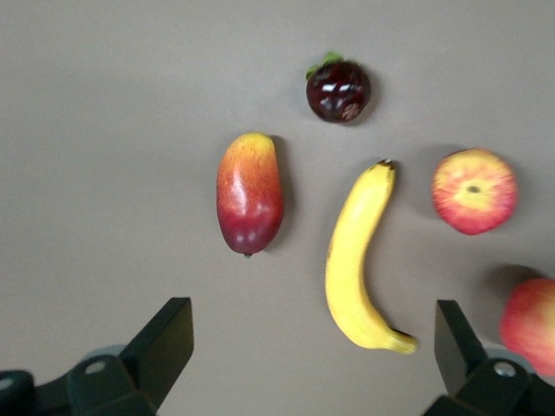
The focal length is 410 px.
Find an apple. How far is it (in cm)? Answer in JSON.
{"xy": [552, 325], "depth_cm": 31.9}
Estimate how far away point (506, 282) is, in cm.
39.3
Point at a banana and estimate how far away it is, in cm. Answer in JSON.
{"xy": [355, 315], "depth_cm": 39.5}
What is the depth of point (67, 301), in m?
0.517
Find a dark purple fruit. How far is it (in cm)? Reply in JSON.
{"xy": [339, 86], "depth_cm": 36.8}
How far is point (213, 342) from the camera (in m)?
0.473
